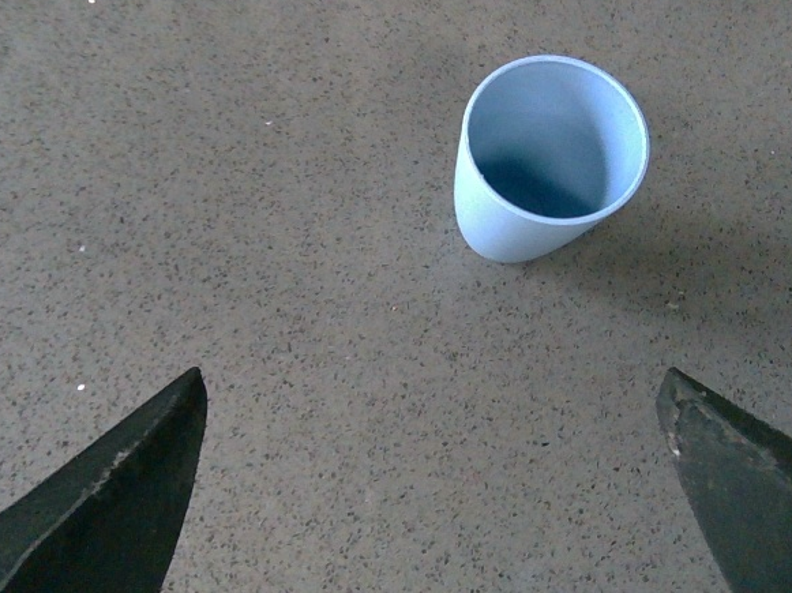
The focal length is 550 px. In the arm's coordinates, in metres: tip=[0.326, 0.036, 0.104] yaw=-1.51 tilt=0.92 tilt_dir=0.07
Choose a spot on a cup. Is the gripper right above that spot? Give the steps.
Cup: at (554, 150)
Spot straight below the gripper: (391, 461)
Error right in the picture: about 0.086 m
Error up in the picture: about 0.154 m
Picture right, in the arm's axes = (cos(yaw), sin(yaw)) = (cos(-1.51), sin(-1.51)) = (0.061, -0.998)
Picture up, in the arm's axes = (-sin(yaw), cos(yaw)) = (0.998, 0.061)
Move = error right * picture right + error up * picture up = 0.086 * (0.061, -0.998) + 0.154 * (0.998, 0.061) = (0.159, -0.076) m
Goal = tip + move = (0.326, 0.036) + (0.159, -0.076) = (0.485, -0.040) m
Distance to move = sqrt(0.159^2 + (-0.076)^2) = 0.176 m
Lined up (within 0.02 m)? 0.176 >= 0.02, so no
